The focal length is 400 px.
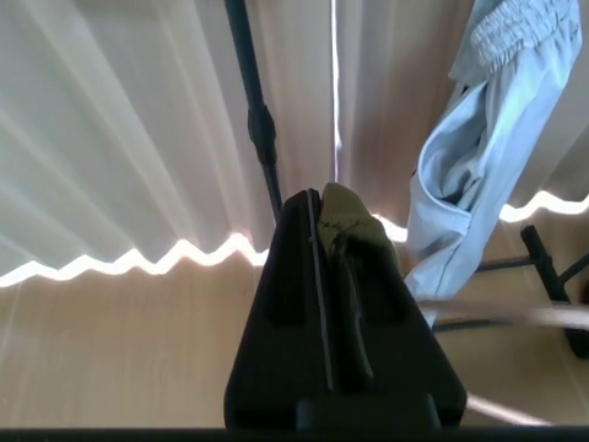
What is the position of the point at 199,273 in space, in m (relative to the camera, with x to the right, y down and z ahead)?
(-0.318, 0.173, 1.340)

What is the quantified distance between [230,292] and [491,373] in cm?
79.3

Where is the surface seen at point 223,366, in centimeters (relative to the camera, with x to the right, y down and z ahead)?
(-21.0, 43.0, 119.0)

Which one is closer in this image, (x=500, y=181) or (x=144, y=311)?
(x=500, y=181)

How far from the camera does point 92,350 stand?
4.069ft

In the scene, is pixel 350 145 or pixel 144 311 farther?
pixel 144 311

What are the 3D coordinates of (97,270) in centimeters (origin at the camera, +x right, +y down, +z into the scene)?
(-67.9, 17.1, 137.7)

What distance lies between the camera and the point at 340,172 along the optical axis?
1.031 metres

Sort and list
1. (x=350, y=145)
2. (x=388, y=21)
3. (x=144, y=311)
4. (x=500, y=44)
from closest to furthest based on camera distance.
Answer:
(x=500, y=44) < (x=388, y=21) < (x=350, y=145) < (x=144, y=311)

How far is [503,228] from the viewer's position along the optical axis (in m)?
1.308

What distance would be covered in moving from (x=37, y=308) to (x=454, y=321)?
1.328 m

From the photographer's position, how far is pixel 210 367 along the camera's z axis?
3.921 ft

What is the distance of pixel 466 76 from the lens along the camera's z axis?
0.496m

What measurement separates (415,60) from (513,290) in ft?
2.694

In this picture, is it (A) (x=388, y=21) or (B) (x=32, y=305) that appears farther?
(B) (x=32, y=305)

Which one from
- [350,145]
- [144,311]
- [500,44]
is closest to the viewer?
[500,44]

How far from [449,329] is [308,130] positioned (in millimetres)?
714

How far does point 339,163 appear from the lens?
98.7 centimetres

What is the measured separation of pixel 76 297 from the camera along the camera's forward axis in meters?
1.331

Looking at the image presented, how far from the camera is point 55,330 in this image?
4.200ft

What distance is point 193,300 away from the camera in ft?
4.243

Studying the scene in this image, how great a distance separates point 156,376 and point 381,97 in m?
0.998

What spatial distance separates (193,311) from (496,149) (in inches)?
41.35
